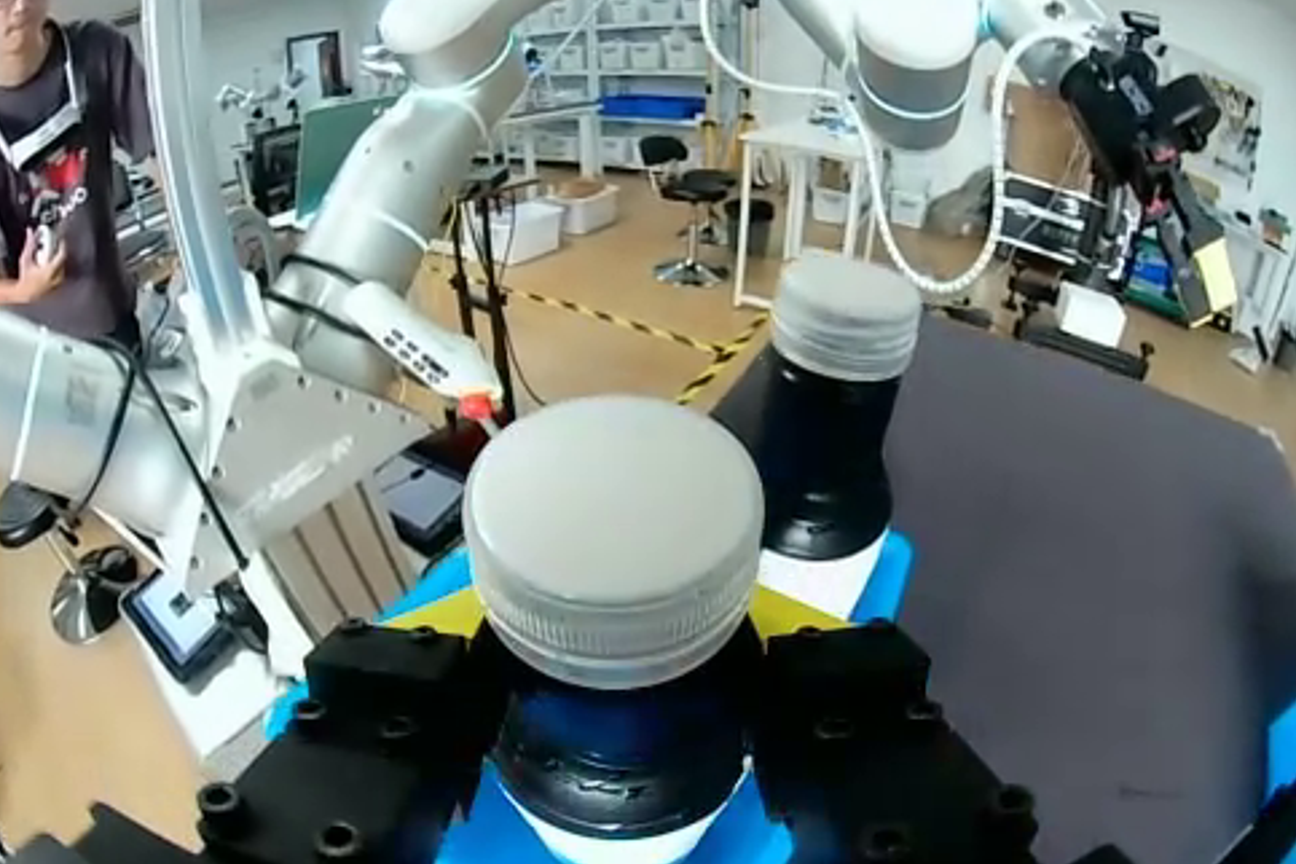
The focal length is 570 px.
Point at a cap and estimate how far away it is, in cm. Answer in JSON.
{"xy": [610, 505], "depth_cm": 7.6}
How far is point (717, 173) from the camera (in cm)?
269.1
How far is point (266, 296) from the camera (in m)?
0.42
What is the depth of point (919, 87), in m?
0.36
